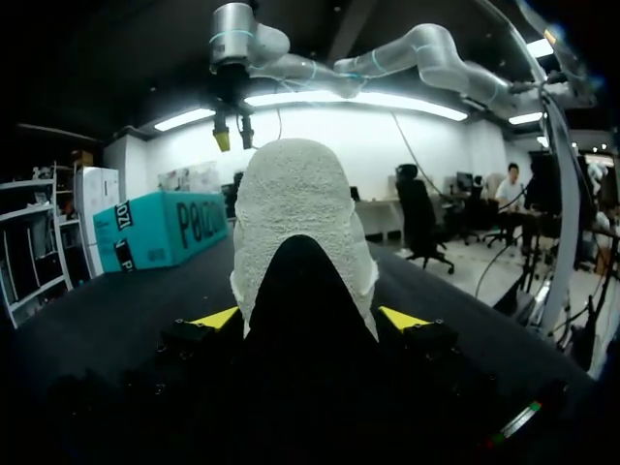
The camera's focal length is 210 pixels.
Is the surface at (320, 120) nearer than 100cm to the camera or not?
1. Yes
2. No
2. No

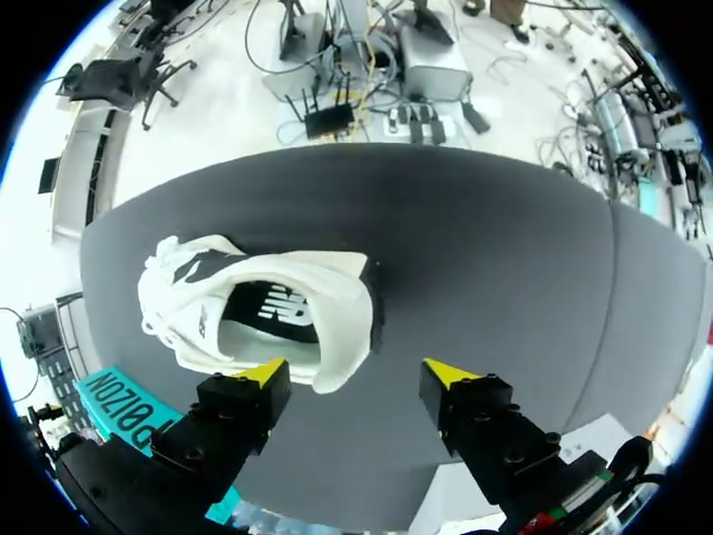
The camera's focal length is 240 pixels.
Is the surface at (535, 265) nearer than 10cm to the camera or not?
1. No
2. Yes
1. No

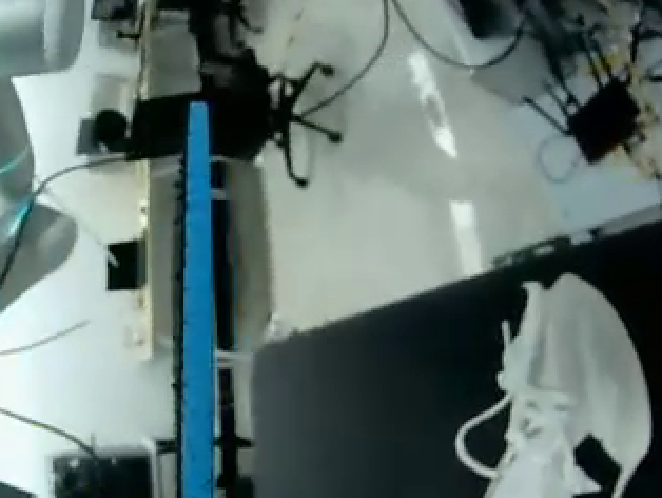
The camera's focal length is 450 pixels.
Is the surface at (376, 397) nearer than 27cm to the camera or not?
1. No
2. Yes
1. No

